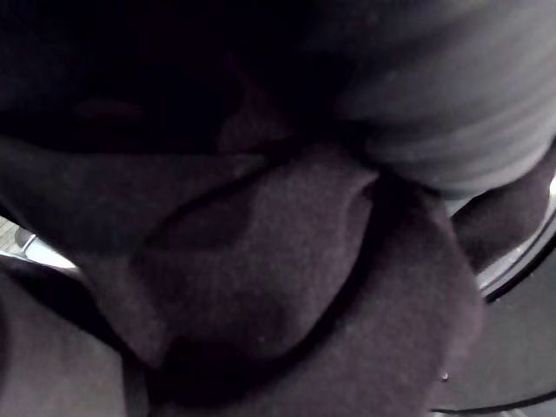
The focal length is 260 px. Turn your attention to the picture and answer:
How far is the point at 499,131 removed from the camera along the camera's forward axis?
0.050 m

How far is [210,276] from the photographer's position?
0.170ft

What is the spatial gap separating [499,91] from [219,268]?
0.060 m

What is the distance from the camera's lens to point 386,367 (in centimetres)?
5.4

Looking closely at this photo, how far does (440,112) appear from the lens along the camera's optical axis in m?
0.049

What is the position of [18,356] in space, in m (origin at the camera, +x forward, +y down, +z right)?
(0.047, 0.025, -0.048)

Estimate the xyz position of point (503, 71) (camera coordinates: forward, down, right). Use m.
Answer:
(0.049, -0.027, 0.041)

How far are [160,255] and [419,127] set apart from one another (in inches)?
2.24

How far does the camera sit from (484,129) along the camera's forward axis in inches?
1.94

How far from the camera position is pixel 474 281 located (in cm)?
6.5

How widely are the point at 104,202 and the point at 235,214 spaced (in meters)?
0.027

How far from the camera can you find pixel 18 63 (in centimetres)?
5.6

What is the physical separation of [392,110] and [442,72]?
0.017 meters

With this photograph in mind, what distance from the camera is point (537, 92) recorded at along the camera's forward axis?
4.4 centimetres

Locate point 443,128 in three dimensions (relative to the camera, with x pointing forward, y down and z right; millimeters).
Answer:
(50, -17, 30)

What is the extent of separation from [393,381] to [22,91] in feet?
0.330

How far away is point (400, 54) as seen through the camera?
4.9 cm

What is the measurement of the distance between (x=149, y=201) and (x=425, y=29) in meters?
0.063
